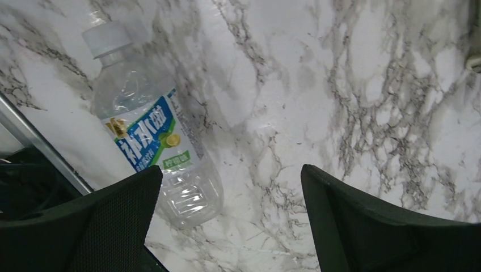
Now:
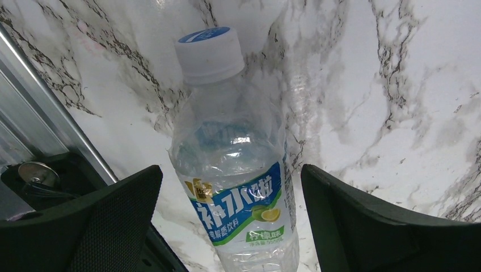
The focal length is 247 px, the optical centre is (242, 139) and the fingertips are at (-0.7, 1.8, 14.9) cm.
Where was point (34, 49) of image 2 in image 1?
out of view
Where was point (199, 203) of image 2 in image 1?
[120, 140]
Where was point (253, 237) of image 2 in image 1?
[169, 164]
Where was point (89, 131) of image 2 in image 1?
[39, 124]
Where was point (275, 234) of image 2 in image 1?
[183, 158]
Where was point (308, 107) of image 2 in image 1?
[198, 76]
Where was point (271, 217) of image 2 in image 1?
[174, 142]
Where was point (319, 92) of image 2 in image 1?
[201, 63]
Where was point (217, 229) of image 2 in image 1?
[139, 161]
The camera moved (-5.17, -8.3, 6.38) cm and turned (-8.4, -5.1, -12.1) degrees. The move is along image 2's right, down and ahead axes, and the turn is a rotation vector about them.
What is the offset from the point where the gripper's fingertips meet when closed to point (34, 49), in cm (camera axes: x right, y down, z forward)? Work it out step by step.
Same point in image 1: out of view, so can't triangulate
Depth by eye ≈ 14.9 cm
Right of the camera ≈ -12.8 cm
Down from the camera ≈ -5.5 cm
From the fingertips = (right, down, depth) - fingertips = (-12.8, -5.5, 14.9) - (-0.7, 1.8, 14.9) = (-12.1, -7.3, 0.0) cm
Between the fingers? no
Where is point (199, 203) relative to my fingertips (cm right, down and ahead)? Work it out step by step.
Same point in image 1: (120, 140)
Lens distortion: small
Corrected for the turn = (120, 140) rotated by (8.4, 5.1, 12.1) degrees = (150, 82)
Disparity in y = 82 - 203 = -121 px
Pixels from centre = 82 - 139 = -57 px
Depth = (focal length × move down - pixels from centre × move ahead) / disparity = (247 × (-8.3) - (-57) × 6.38) / (-121) = (-2050.1 - (-363.66)) / (-121) = -1686.44 / (-121) = 13.9 cm
Right of the camera = (x - centre x) × depth / focal length = (199 - 242) × 13.9 / 247 = -2.4 cm
Down from the camera = (y - centre y) × depth / focal length = (203 - 139) × 13.9 / 247 = 3.6 cm
From the fingertips = (right, down, depth) - fingertips = (-2.4, 3.6, 13.9) - (-0.7, 1.8, 14.9) = (-1.7, 1.8, -1.0) cm
Between the fingers? yes
